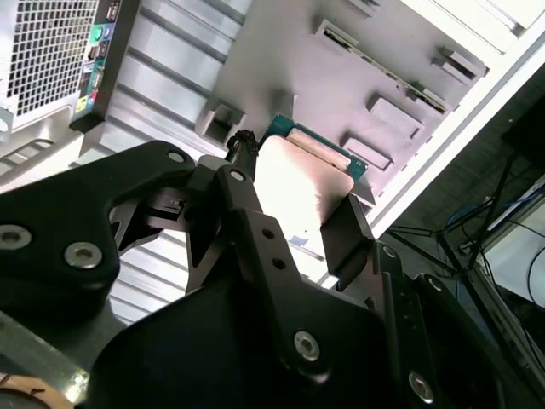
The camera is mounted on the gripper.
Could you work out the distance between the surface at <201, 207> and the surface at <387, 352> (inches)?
2.7 in
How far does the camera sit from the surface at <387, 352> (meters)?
0.076 m
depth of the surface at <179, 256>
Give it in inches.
18.3 in
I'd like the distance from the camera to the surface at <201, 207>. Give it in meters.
0.110 m
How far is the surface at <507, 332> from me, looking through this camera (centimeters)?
107.3 cm
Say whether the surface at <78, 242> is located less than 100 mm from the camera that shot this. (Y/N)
Y
